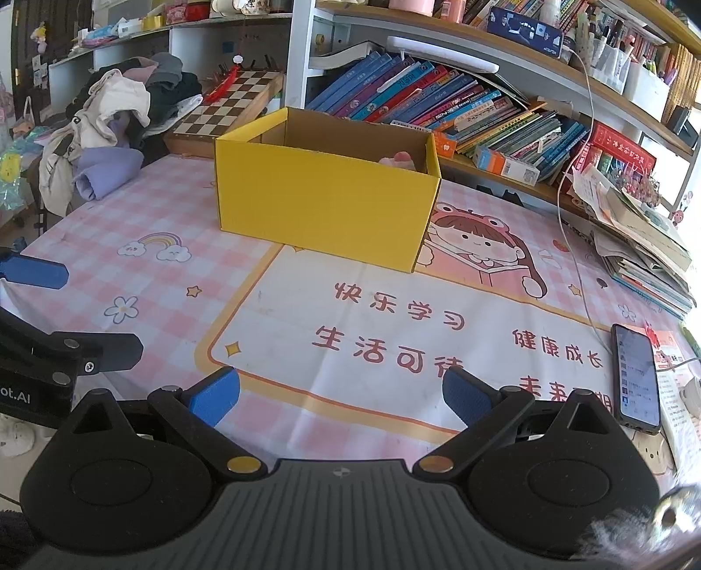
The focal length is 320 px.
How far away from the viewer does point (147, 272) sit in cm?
31.5 centimetres
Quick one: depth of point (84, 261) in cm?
31.4 centimetres
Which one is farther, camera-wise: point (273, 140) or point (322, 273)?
Point (273, 140)
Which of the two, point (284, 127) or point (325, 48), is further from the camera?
Point (325, 48)
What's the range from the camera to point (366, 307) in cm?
31.8 centimetres
